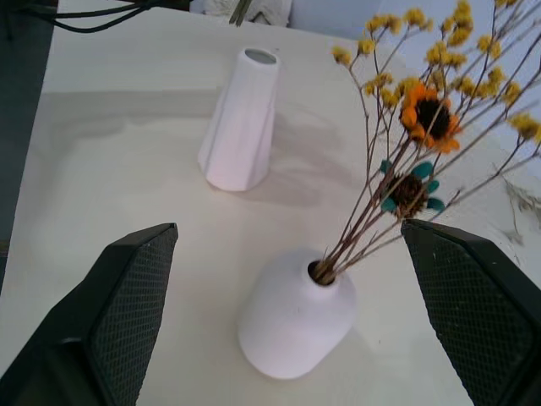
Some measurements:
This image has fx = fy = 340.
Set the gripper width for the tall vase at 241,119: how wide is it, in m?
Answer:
0.063
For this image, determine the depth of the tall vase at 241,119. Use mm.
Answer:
324
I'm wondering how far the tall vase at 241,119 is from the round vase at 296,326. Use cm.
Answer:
19.9
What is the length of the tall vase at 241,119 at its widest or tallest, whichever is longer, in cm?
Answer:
14.6
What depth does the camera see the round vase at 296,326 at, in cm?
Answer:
20.8
